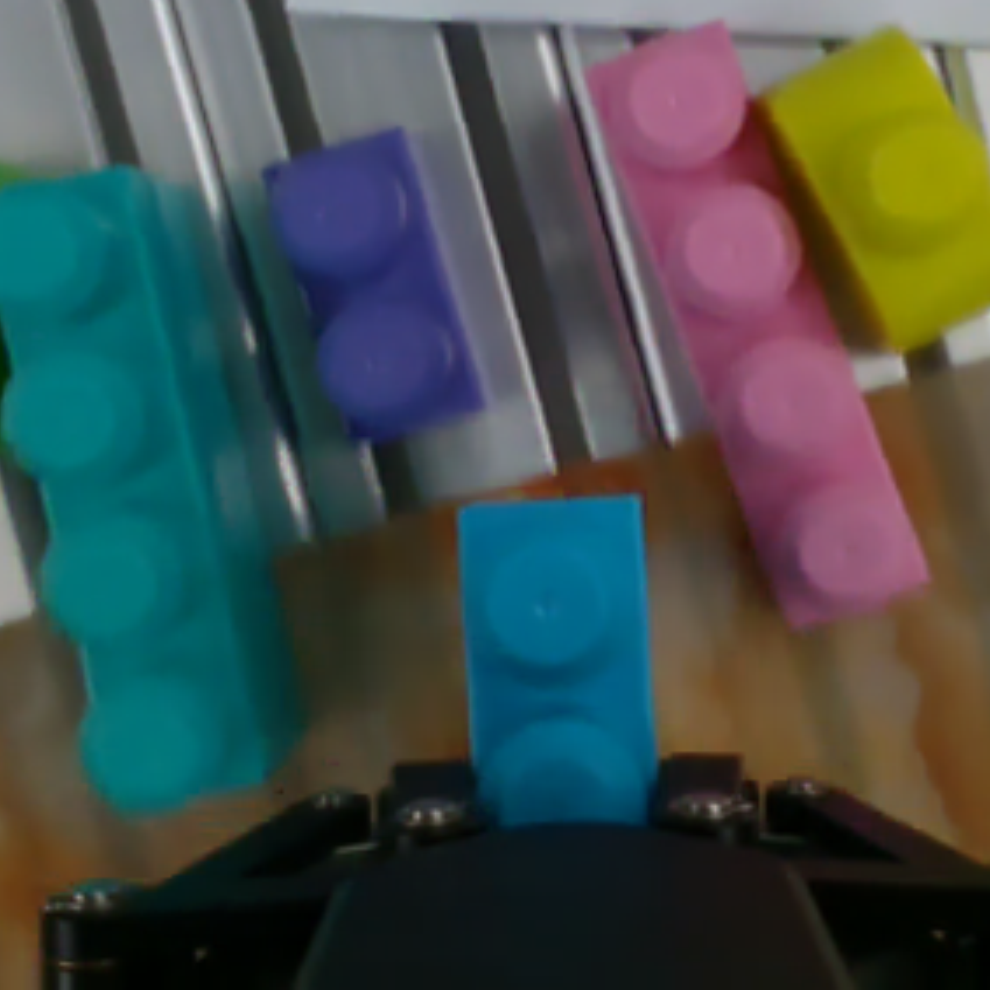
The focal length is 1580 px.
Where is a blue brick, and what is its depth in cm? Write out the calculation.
Position in the image: (124, 435)
Edge pixels: (63, 181), (210, 793)
Apparent size = √((210 - 63)² + (793 - 181)²) = 629 px
Physical size ≈ 11.9 cm
Depth = focal length · physical size / apparent size = 1580 · 11.9 / 629 = 29.9 cm
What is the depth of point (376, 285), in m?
0.320
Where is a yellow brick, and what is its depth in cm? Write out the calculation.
Position in the image: (886, 155)
Edge pixels: (831, 57), (970, 316)
Apparent size = √((970 - 831)² + (316 - 57)²) = 294 px
Physical size ≈ 5.8 cm
Depth = focal length · physical size / apparent size = 1580 · 5.8 / 294 = 31.2 cm
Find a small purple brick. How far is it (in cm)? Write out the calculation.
Position in the image: (348, 215)
Edge pixels: (330, 148), (415, 433)
Apparent size = √((415 - 330)² + (433 - 148)²) = 297 px
Physical size ≈ 5.9 cm
Depth = focal length · physical size / apparent size = 1580 · 5.9 / 297 = 31.4 cm
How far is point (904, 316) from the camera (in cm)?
31.1
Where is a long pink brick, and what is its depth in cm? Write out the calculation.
Position in the image: (816, 488)
Edge pixels: (650, 43), (862, 610)
Apparent size = √((862 - 650)² + (610 - 43)²) = 605 px
Physical size ≈ 11.8 cm
Depth = focal length · physical size / apparent size = 1580 · 11.8 / 605 = 30.8 cm
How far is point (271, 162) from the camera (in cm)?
34.9
